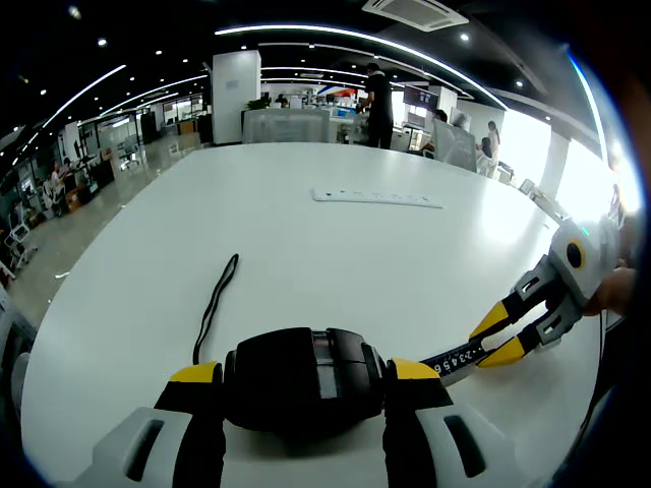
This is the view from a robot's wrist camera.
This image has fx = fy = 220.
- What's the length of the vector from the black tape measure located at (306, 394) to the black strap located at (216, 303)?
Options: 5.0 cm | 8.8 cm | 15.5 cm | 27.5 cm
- 15.5 cm
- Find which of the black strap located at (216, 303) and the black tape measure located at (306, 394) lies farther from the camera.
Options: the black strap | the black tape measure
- the black strap
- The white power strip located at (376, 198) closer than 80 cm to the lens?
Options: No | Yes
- Yes
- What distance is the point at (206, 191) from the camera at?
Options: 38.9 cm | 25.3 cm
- 38.9 cm
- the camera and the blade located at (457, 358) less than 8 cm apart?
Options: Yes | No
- No
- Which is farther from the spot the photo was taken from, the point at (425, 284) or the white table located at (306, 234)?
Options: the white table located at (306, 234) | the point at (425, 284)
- the white table located at (306, 234)
